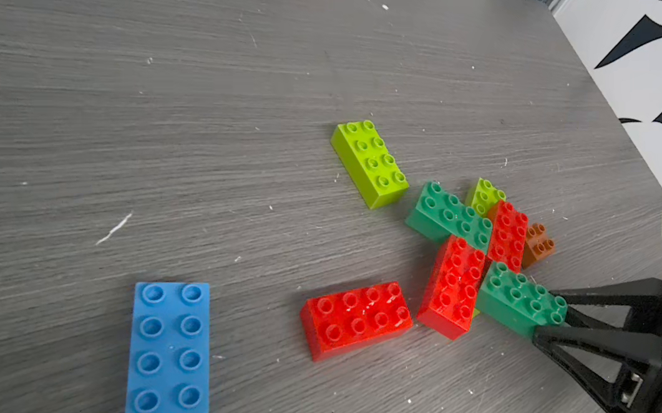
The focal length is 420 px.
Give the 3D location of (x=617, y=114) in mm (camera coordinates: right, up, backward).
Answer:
(518, 162, -678)

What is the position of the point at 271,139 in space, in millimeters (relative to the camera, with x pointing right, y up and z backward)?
(-39, 45, -341)

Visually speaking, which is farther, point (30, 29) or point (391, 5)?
point (391, 5)

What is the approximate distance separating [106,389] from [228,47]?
0.828ft

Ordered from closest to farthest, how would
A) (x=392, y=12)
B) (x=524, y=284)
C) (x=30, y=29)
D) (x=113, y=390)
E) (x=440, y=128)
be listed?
(x=113, y=390) → (x=524, y=284) → (x=30, y=29) → (x=440, y=128) → (x=392, y=12)

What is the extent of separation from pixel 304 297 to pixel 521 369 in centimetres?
17.9

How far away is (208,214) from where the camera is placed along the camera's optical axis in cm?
28.9

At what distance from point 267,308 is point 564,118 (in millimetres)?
500

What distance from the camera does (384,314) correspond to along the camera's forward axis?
26.1cm

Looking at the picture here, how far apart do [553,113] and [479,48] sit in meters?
0.133

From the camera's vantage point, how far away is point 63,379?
0.221 meters

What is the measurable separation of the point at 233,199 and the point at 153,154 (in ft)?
0.166

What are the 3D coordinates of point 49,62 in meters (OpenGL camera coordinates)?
(-0.159, 0.077, -0.314)

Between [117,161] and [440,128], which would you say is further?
[440,128]

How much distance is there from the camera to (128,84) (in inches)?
12.78

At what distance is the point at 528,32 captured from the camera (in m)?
0.659

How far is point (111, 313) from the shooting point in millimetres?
242

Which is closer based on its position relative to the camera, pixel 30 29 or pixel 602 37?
pixel 30 29

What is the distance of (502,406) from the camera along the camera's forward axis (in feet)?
0.907

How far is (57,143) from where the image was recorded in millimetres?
285

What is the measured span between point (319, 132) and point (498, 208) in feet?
0.526

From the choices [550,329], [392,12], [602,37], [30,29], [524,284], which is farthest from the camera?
[602,37]

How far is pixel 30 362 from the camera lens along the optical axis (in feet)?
0.726
